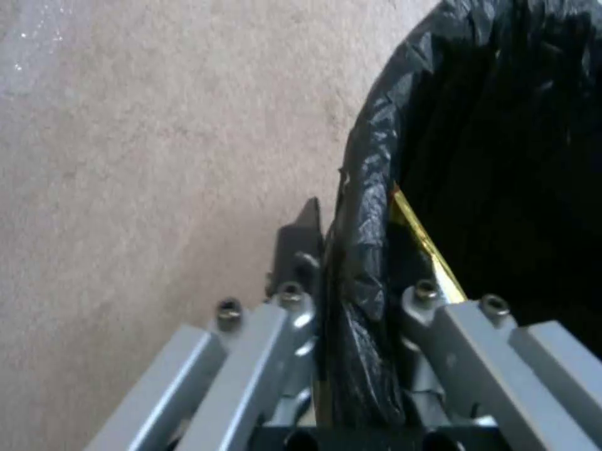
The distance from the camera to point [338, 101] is 36.9 centimeters.
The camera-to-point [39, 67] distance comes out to 30.6 centimeters.
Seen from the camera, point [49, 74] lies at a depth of 30.5 centimeters.
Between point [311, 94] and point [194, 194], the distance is 16.3 centimeters.
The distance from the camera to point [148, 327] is 31.6 centimeters.
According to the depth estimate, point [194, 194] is 30.0 centimeters from the camera.
